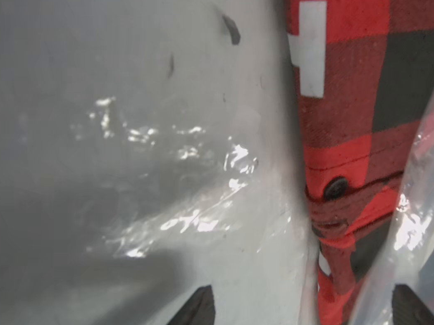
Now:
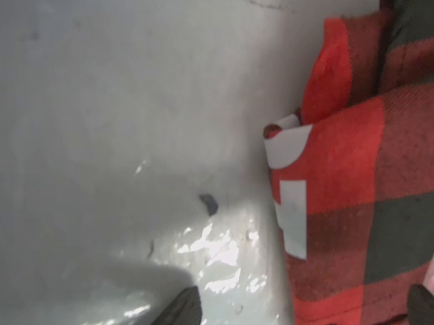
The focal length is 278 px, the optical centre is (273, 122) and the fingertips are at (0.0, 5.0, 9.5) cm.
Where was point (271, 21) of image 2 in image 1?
out of view
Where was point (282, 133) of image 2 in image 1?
out of view
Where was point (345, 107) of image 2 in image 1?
out of view
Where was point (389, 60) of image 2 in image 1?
out of view
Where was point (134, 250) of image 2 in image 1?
[155, 65]
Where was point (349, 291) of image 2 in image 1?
[359, 138]
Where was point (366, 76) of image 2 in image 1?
out of view
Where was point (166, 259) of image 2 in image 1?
[186, 86]
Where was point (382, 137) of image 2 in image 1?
out of view
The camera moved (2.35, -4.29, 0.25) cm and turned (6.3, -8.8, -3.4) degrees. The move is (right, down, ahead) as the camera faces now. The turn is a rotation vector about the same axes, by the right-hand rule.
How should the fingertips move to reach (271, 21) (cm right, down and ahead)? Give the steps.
In image 1: out of view, so can't triangulate
Estimated depth ~ 9.4 cm
Right of the camera ~ -0.1 cm
Down from the camera ~ -3.2 cm
From the fingertips = (right, down, depth) - fingertips = (-0.1, -3.2, 9.4) - (0.0, 5.0, 9.5) = (-0.1, -8.2, -0.1) cm
Between the fingers? no
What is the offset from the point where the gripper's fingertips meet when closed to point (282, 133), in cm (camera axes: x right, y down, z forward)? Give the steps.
In image 1: out of view, so can't triangulate
Estimated depth ~ 8.5 cm
Right of the camera = (x - centre x) * depth / focal length = (282 - 273) * 8.5 / 278 = 0.3 cm
Down from the camera = (y - centre y) * depth / focal length = (133 - 122) * 8.5 / 278 = 0.3 cm
From the fingertips = (right, down, depth) - fingertips = (0.3, 0.3, 8.5) - (0.0, 5.0, 9.5) = (0.3, -4.7, -1.0) cm
Between the fingers? no
